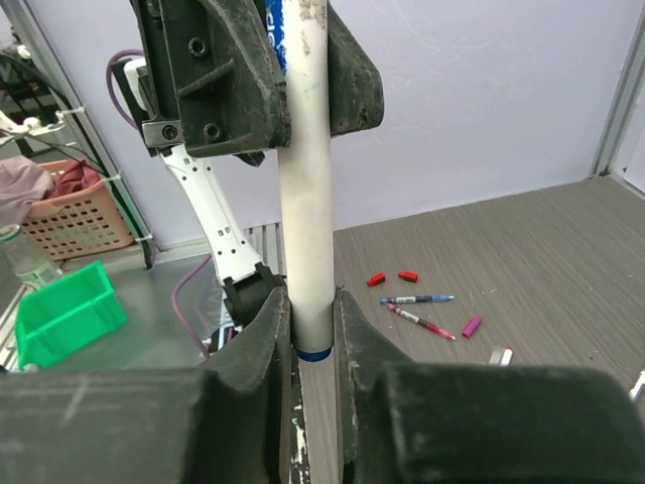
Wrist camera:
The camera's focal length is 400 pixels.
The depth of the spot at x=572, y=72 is 0.74 meters.
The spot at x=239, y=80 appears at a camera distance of 0.11 meters.
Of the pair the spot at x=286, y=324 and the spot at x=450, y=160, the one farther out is the spot at x=450, y=160.
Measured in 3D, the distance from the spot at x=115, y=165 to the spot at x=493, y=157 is 0.77 meters.
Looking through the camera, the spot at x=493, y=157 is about 0.84 meters away.
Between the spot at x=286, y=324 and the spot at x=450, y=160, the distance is 0.81 meters.
